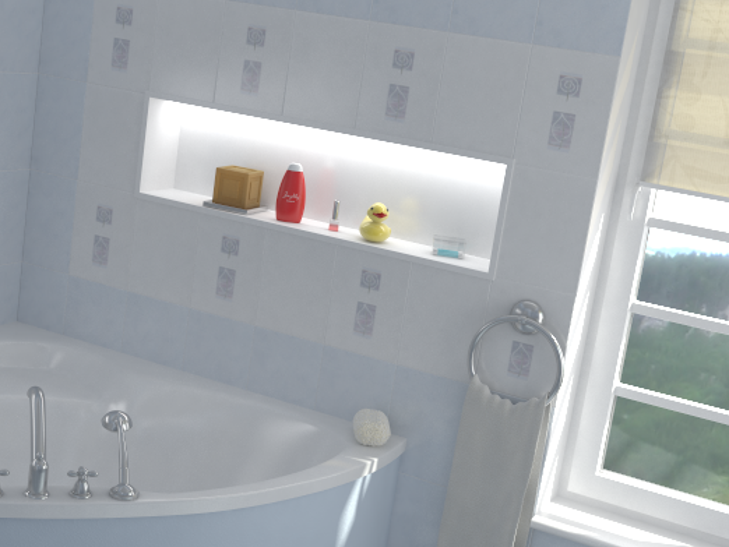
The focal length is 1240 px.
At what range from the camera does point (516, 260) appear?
356 centimetres

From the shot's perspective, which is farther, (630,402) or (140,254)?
(140,254)

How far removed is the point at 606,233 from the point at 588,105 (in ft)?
1.40

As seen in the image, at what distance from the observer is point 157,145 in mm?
4131

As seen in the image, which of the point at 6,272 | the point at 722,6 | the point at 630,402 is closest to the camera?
the point at 722,6

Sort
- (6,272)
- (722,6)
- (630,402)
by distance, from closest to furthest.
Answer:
(722,6), (630,402), (6,272)

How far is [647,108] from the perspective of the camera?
3533 mm

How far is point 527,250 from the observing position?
354 centimetres

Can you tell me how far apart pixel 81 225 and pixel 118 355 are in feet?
1.52

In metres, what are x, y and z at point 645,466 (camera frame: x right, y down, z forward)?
(0.83, 0.57, 3.68)

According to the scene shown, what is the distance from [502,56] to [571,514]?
136cm

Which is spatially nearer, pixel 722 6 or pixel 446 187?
pixel 722 6

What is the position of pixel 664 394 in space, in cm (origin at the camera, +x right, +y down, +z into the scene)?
(87, 35, 363)

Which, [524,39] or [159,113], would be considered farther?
[159,113]

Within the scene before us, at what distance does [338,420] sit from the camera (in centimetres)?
385

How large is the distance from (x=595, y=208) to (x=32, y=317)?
2061mm

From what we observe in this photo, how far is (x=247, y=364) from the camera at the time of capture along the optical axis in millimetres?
3998

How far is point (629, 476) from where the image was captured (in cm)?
370

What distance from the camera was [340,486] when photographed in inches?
136

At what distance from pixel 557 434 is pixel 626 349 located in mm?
321

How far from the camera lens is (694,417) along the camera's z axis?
3597 mm

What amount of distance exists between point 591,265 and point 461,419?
0.58 meters

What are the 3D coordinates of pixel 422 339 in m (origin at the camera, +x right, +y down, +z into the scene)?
(0.17, 0.20, 3.72)
